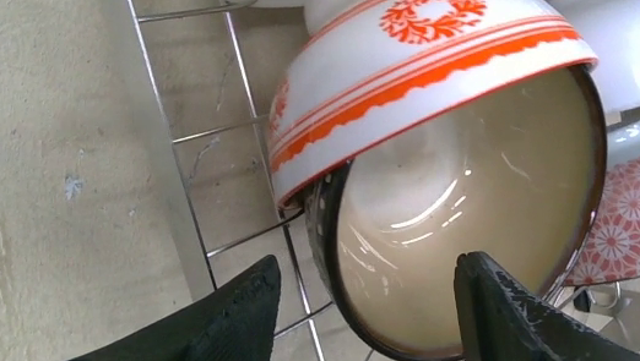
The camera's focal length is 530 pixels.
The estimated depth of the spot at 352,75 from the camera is 5.2 inches.
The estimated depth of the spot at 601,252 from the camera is 8.1 inches.
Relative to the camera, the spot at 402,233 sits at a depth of 8.0 inches.
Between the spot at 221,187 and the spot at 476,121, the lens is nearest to the spot at 476,121.
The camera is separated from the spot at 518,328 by 3.5 inches.
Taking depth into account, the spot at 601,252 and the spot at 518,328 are 5.7 inches apart.
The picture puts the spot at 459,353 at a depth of 6.8 inches.
